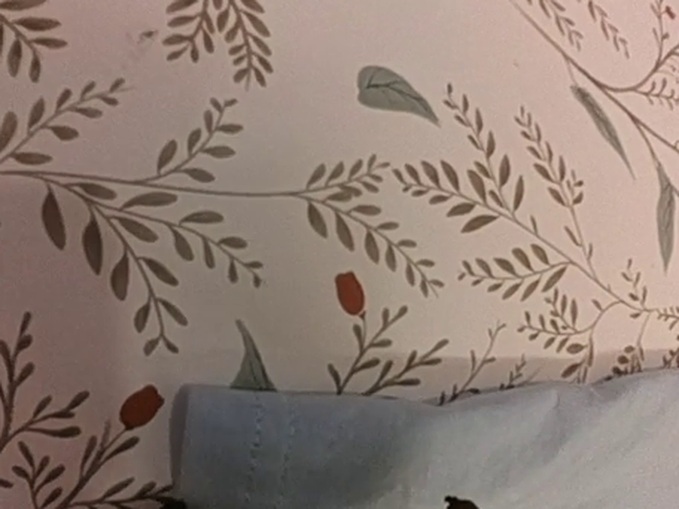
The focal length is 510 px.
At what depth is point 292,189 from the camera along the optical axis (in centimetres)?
10.6

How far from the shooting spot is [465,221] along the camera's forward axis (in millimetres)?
124

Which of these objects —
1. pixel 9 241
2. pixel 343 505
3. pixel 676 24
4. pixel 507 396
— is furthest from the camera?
pixel 676 24

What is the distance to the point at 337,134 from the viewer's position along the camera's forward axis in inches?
4.33

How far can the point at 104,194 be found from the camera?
9.0cm

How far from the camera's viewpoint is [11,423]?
80 mm

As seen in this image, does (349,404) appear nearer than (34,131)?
No

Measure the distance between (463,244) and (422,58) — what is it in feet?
0.157

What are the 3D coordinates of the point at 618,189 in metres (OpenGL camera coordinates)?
(0.094, 0.022, -0.152)

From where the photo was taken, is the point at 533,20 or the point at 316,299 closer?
the point at 316,299

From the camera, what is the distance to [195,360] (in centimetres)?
9.6

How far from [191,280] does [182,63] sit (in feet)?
0.147

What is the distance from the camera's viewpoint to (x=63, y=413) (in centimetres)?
8.5

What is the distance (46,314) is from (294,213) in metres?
0.054

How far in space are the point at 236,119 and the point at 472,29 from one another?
0.239ft

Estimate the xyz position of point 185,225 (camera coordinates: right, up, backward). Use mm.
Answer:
(-30, 6, -96)

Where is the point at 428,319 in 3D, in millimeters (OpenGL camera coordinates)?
(21, -15, -119)

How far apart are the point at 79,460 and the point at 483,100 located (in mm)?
128

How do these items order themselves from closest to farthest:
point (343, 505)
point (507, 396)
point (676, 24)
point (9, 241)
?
point (9, 241)
point (343, 505)
point (507, 396)
point (676, 24)

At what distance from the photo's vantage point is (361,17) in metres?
0.114

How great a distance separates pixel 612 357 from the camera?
0.150m

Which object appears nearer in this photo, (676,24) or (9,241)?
(9,241)

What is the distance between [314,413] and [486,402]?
1.87 inches
